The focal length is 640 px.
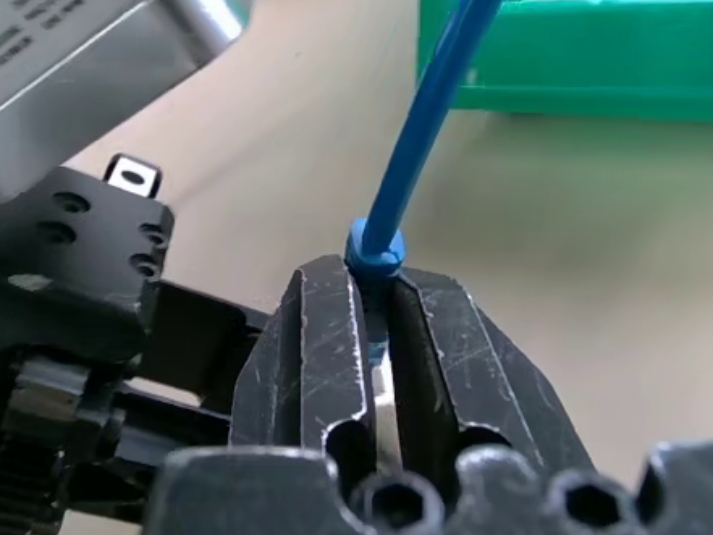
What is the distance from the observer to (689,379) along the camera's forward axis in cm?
13.6

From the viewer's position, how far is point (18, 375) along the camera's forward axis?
86 mm

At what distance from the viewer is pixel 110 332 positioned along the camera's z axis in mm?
89

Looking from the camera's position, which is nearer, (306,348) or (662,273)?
(306,348)

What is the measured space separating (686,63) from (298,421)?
14.1 cm

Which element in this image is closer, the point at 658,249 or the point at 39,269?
the point at 39,269

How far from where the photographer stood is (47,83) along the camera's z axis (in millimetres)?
70

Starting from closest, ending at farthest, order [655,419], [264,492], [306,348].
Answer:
[264,492] → [306,348] → [655,419]

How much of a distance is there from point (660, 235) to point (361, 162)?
8.8 centimetres

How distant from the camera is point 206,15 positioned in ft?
0.235

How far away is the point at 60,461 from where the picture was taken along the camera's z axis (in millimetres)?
94

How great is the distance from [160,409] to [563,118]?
144 millimetres

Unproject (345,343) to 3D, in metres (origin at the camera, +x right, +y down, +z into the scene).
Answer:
(-0.001, 0.009, 0.074)

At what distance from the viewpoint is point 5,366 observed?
87mm

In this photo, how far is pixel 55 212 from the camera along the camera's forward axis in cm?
9.9

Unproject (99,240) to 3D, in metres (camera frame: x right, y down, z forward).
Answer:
(-0.041, -0.004, 0.099)

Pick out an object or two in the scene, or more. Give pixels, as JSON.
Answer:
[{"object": "cable", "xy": [459, 62]}]
